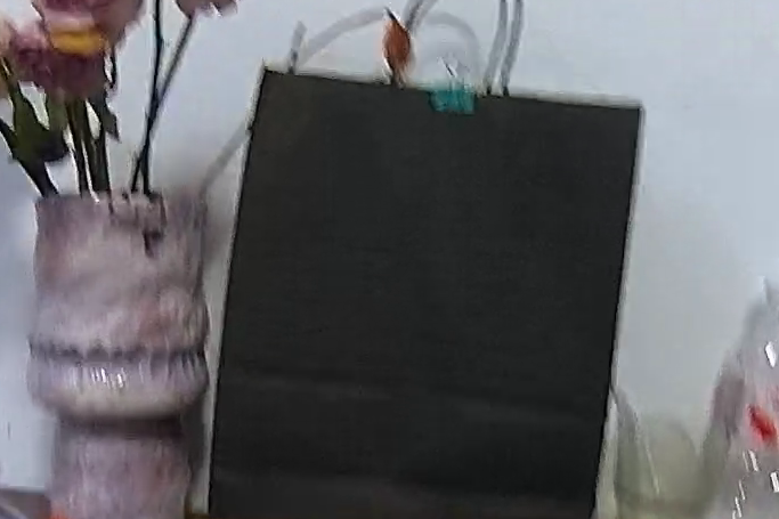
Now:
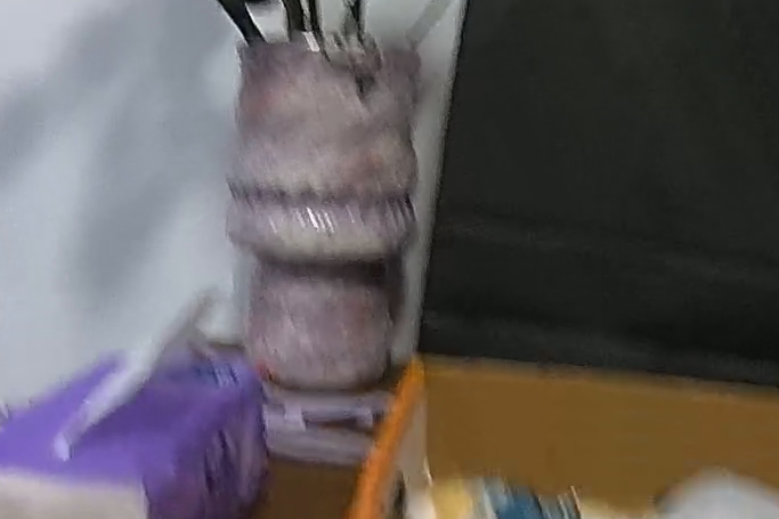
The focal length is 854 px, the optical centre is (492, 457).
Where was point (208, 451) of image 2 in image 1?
out of view
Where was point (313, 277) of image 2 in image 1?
[109, 434]
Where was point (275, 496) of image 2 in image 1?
out of view
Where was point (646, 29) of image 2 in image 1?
[423, 174]
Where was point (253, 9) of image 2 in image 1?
[48, 163]
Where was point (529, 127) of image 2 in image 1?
[309, 279]
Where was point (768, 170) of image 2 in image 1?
[546, 310]
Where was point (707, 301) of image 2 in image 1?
[491, 445]
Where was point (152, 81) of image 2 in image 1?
out of view
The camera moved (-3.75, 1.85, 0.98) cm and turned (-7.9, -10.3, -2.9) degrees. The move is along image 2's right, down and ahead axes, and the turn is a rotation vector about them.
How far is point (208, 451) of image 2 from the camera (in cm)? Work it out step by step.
Same point in image 1: out of view, so can't triangulate
Depth by eye ≈ 35.7 cm
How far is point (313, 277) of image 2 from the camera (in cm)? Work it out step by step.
Same point in image 1: (109, 434)
Lens distortion: too large to triangulate
Depth by eye ≈ 56.4 cm
